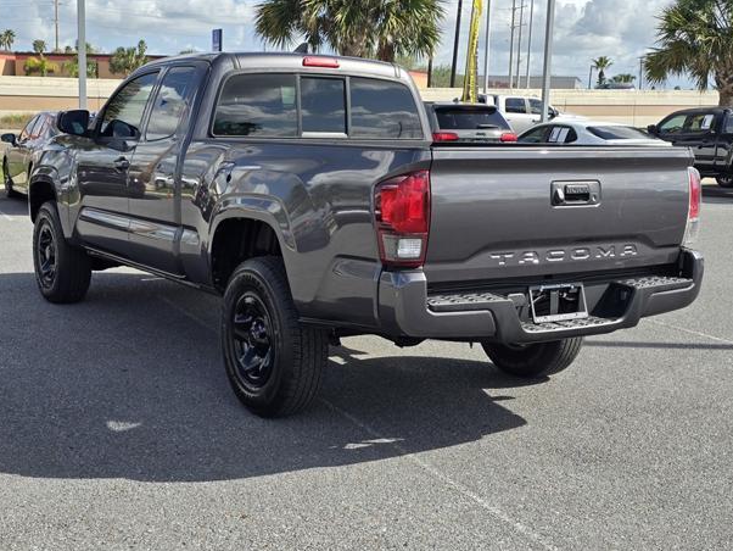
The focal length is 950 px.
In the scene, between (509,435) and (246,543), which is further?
(509,435)

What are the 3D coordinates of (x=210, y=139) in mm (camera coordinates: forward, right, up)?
(5702, -936, 812)

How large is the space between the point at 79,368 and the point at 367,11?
20.0 meters

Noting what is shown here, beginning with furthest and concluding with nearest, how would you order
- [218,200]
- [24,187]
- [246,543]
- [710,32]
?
[710,32] → [24,187] → [218,200] → [246,543]

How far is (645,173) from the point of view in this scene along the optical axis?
483cm

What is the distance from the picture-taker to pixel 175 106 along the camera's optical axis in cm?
616

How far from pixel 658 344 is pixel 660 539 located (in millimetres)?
3492

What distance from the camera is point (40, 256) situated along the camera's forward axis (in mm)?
8141

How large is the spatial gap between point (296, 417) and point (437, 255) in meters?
1.42

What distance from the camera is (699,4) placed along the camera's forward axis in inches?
1073

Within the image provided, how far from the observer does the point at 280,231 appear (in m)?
4.82

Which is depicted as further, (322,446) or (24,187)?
(24,187)

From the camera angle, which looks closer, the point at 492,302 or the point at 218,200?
the point at 492,302

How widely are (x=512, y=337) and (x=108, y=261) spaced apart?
4.00m

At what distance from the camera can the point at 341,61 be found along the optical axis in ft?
21.2

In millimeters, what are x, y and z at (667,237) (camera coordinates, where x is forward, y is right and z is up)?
(5003, 1577, 201)

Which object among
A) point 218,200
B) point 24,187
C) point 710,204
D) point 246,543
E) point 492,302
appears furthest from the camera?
point 710,204

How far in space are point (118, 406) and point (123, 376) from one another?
634mm

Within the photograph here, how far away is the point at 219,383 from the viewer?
229 inches

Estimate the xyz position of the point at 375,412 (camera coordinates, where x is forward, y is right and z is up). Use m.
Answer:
(5.34, 0.05, -0.77)

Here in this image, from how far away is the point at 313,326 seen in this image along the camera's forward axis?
4754 mm

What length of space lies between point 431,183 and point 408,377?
7.09 feet

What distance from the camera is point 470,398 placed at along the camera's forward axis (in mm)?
5671
